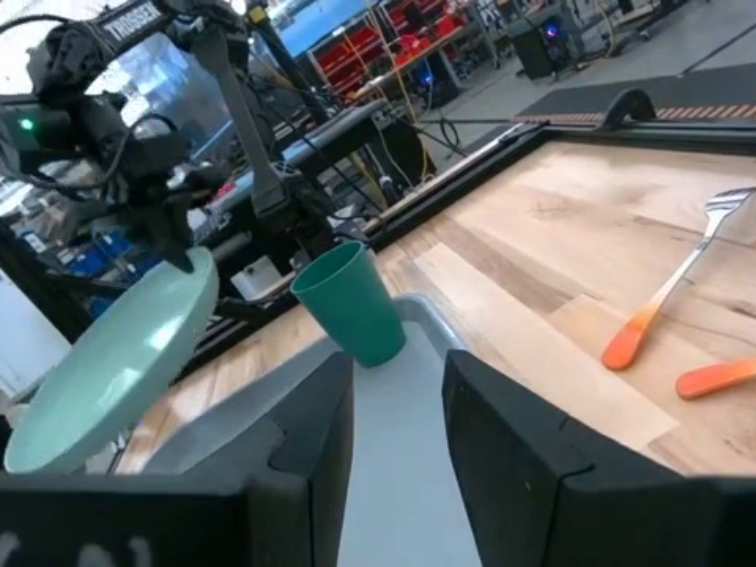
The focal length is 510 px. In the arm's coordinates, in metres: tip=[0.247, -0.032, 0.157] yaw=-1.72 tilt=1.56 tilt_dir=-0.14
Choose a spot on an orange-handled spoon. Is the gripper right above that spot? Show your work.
Orange-handled spoon: pixel (717, 377)
Where the gripper would land: below the image
Gap right in the image ≈ 0.111 m
Gap up in the image ≈ 0.142 m
Image right, in the arm's axes = (cos(yaw), sin(yaw)) = (cos(-1.72), sin(-1.72)) = (-0.149, -0.989)
Image up, in the arm's axes = (-sin(yaw), cos(yaw)) = (0.989, -0.149)
Move = gap right × image right + gap up × image up = 0.111 × (-0.149, -0.989) + 0.142 × (0.989, -0.149) = (0.124, -0.131) m
Target = tip + move = (0.247, -0.032) + (0.124, -0.131) = (0.371, -0.163) m
Length of the move = √(0.124² + (-0.131)²) = 0.180 m
Lined up (within 0.02 m)? 0.180 ≥ 0.02, so no
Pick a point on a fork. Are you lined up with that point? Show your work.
Fork: pixel (725, 203)
Where the gripper would land: below the image
Gap right in the image ≈ 0.226 m
Gap up in the image ≈ 0.304 m
Image right, in the arm's axes = (cos(yaw), sin(yaw)) = (cos(-1.72), sin(-1.72)) = (-0.149, -0.989)
Image up, in the arm's axes = (-sin(yaw), cos(yaw)) = (0.989, -0.149)
Move = gap right × image right + gap up × image up = 0.226 × (-0.149, -0.989) + 0.304 × (0.989, -0.149) = (0.267, -0.269) m
Target = tip + move = (0.247, -0.032) + (0.267, -0.269) = (0.514, -0.301) m
Length of the move = √(0.267² + (-0.269)²) = 0.379 m
Lined up (within 0.02 m)? 0.379 ≥ 0.02, so no
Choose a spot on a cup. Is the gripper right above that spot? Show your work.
Cup: pixel (339, 289)
Where the gripper would land: below the image
Gap right in the image ≈ -0.077 m
Gap up in the image ≈ 0.325 m
Image right, in the arm's axes = (cos(yaw), sin(yaw)) = (cos(-1.72), sin(-1.72)) = (-0.149, -0.989)
Image up, in the arm's axes = (-sin(yaw), cos(yaw)) = (0.989, -0.149)
Move = gap right × image right + gap up × image up = -0.077 × (-0.149, -0.989) + 0.325 × (0.989, -0.149) = (0.333, 0.028) m
Target = tip + move = (0.247, -0.032) + (0.333, 0.028) = (0.580, -0.004) m
Length of the move = √(0.333² + 0.028²) = 0.334 m
Lined up (within 0.02 m)? 0.334 ≥ 0.02, so no
